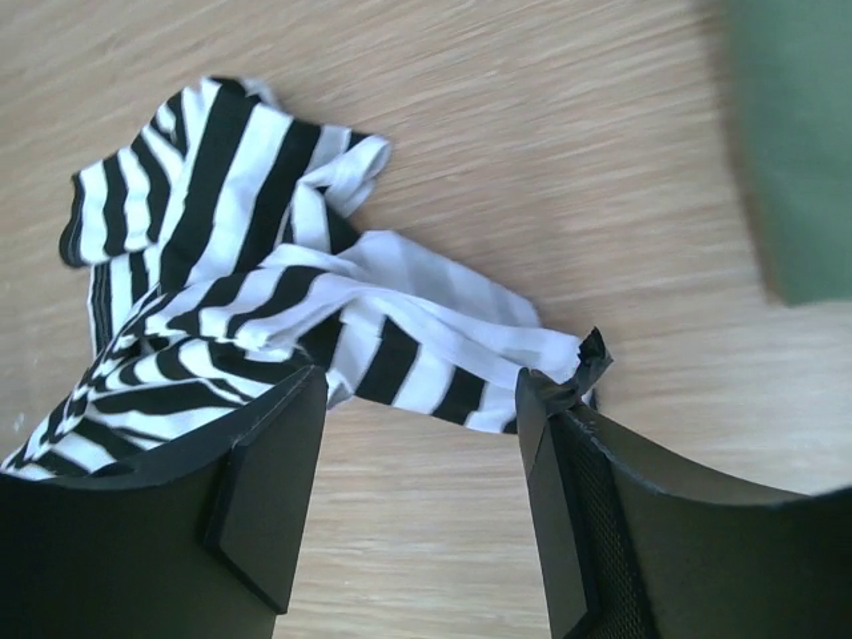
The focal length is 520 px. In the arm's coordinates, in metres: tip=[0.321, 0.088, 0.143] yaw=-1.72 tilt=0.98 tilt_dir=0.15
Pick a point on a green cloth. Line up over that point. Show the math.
Green cloth: at (791, 59)
Spot straight below the gripper: (515, 364)
Error right in the image ≈ 0.110 m
Error up in the image ≈ 0.116 m
Image right, in the arm's axes = (cos(yaw), sin(yaw)) = (cos(-1.72), sin(-1.72)) = (-0.149, -0.989)
Image up, in the arm's axes = (-sin(yaw), cos(yaw)) = (0.989, -0.149)
Move = error right * image right + error up * image up = 0.110 * (-0.149, -0.989) + 0.116 * (0.989, -0.149) = (0.098, -0.126) m
New position = tip + move = (0.321, 0.088) + (0.098, -0.126) = (0.419, -0.038) m
Length of the move = sqrt(0.098^2 + (-0.126)^2) = 0.160 m
Lined up already (within 0.02 m)? 0.160 >= 0.02, so no
